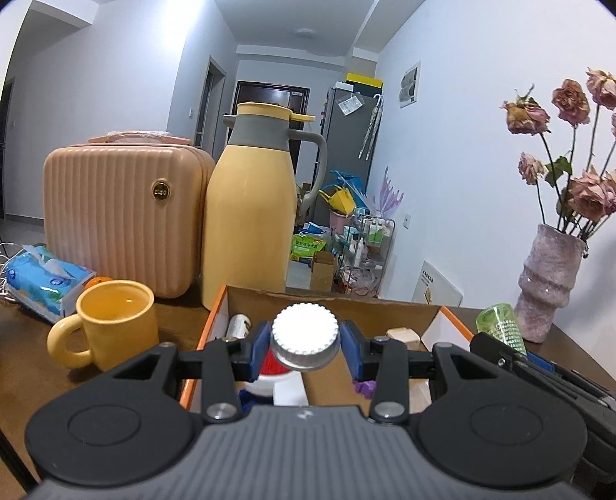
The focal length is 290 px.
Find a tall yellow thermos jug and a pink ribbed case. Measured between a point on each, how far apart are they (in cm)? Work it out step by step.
Tall yellow thermos jug: at (251, 198), depth ≈ 37.5 cm
Pink ribbed case: at (106, 219), depth ≈ 35.7 cm
Gap across the image ≈ 23.1 cm
Depth gap = 37.5 − 35.7 = 1.8 cm
Distance = √(gap across the image² + depth gap²) = √(23.1² + 1.8²) = 23.2 cm
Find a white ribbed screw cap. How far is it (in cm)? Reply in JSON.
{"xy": [304, 330], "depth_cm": 14.4}
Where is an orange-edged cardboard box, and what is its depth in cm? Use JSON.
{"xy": [328, 386], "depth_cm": 32.1}
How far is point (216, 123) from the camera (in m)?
3.65
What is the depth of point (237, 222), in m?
0.38
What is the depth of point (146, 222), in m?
0.37
